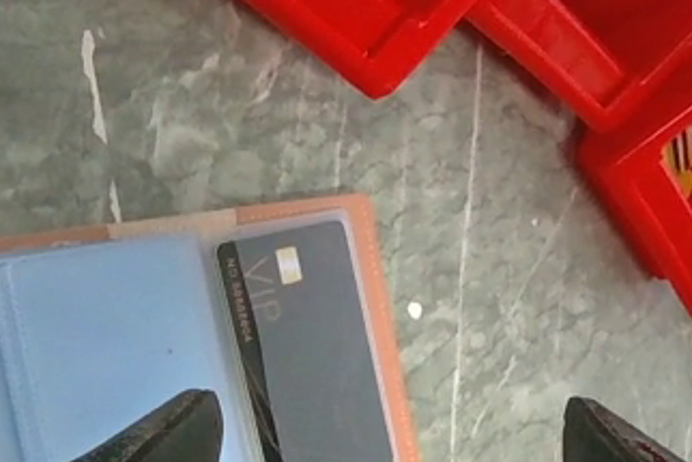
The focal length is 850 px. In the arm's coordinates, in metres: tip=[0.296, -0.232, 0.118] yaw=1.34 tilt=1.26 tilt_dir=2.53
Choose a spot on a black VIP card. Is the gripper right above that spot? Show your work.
Black VIP card: pixel (293, 278)
Where the gripper would land: (100, 441)
Error right in the image ~ 0.054 m
Error up in the image ~ 0.053 m
Image right, in the arm's axes = (cos(yaw), sin(yaw)) = (cos(1.34), sin(1.34)) = (0.229, 0.973)
Image up, in the arm's axes = (-sin(yaw), cos(yaw)) = (-0.973, 0.229)
Move = error right * image right + error up * image up = 0.054 * (0.229, 0.973) + 0.053 * (-0.973, 0.229) = (-0.039, 0.065) m
Target = tip + move = (0.296, -0.232) + (-0.039, 0.065) = (0.257, -0.167) m
Distance to move = sqrt((-0.039)**2 + 0.065**2) = 0.076 m
Lined up (within 0.02 m)? 0.076 >= 0.02, so no
